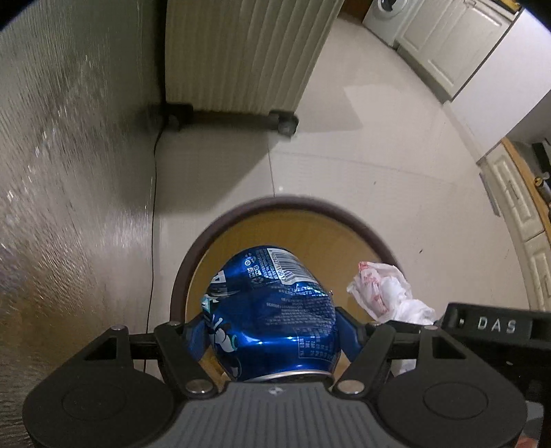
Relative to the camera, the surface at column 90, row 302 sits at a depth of 195 millimetres.
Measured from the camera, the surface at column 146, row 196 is 439 millimetres away.
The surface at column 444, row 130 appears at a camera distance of 1007 millimetres.
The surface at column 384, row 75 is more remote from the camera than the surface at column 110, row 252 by 818 millimetres.
